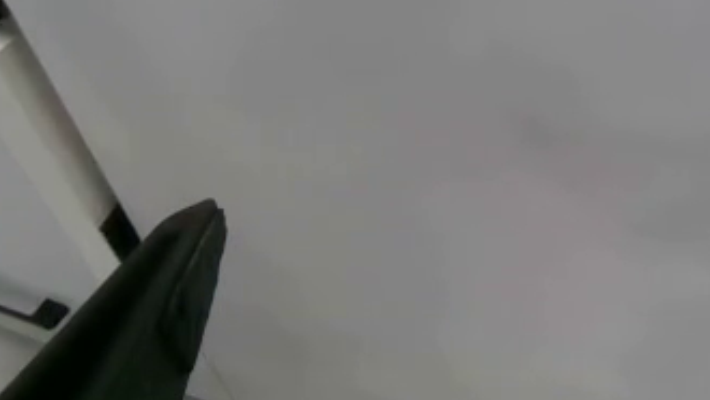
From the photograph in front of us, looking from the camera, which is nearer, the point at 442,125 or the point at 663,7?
the point at 663,7

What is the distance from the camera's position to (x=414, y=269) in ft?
1.180

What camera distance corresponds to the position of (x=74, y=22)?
32.2cm

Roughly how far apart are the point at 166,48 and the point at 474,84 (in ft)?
0.445

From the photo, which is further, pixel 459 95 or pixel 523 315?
pixel 523 315

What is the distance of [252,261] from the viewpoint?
1.388 feet

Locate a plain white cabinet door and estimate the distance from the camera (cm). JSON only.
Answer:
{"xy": [513, 134], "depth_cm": 26.2}

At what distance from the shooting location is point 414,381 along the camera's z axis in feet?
1.514

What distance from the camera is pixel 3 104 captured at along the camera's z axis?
39.5 cm

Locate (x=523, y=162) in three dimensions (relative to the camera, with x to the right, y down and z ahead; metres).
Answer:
(0.067, -0.015, 0.271)

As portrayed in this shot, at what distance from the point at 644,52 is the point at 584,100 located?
0.028 m

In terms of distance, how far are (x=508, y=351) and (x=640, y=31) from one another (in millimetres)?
223

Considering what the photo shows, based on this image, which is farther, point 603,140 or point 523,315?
point 523,315

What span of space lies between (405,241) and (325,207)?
43 millimetres

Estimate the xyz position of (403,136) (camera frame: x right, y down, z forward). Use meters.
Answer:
(0.021, -0.026, 0.288)

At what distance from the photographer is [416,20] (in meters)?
0.242

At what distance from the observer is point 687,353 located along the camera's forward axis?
31.9cm

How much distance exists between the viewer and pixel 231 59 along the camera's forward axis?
29.6 cm
